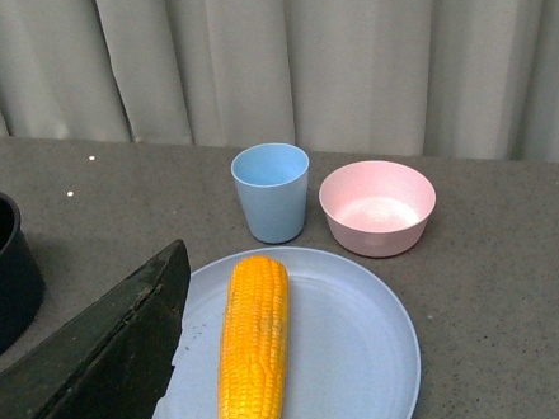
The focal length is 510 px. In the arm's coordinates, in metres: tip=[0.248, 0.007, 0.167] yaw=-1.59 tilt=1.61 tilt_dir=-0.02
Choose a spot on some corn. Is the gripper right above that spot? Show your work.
Corn: pixel (255, 323)
Where the gripper would land: below the image
Gap right in the image: about -0.081 m
Gap up in the image: about 0.193 m
Image right, in the arm's axes = (cos(yaw), sin(yaw)) = (cos(-1.59), sin(-1.59)) = (-0.019, -1.000)
Image up, in the arm's axes = (-sin(yaw), cos(yaw)) = (1.000, -0.019)
Move = gap right * image right + gap up * image up = -0.081 * (-0.019, -1.000) + 0.193 * (1.000, -0.019) = (0.195, 0.077) m
New position = tip + move = (0.248, 0.007) + (0.195, 0.077) = (0.443, 0.084) m
Distance to move = sqrt(0.195^2 + 0.077^2) = 0.210 m
Lined up (within 0.02 m)? 0.210 >= 0.02, so no
